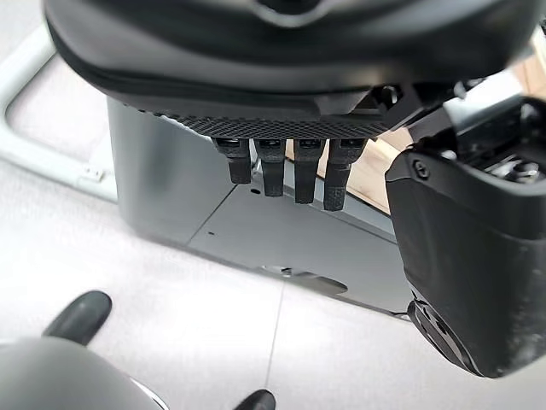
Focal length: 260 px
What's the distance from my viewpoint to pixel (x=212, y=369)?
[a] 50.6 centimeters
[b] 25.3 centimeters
[a]
